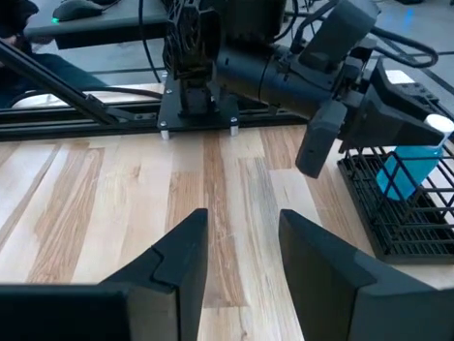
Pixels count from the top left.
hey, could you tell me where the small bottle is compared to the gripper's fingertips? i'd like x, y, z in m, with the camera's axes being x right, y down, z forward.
(0.181, -0.018, 0.181)
